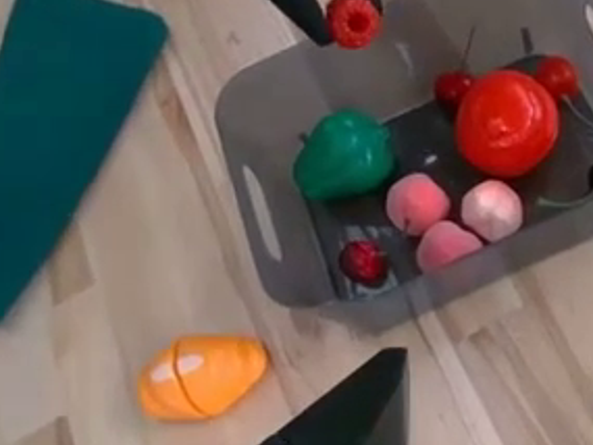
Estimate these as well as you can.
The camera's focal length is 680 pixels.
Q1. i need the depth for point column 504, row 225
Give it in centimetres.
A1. Maybe 33.2cm.

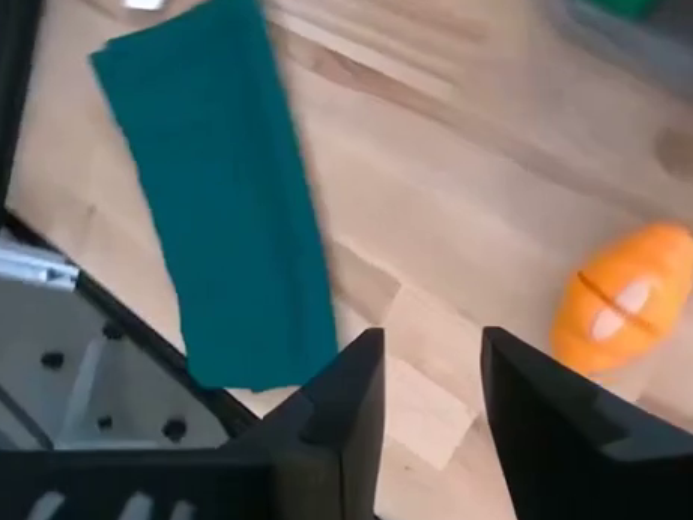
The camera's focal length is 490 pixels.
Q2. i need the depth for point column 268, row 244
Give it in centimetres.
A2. Maybe 29.4cm.

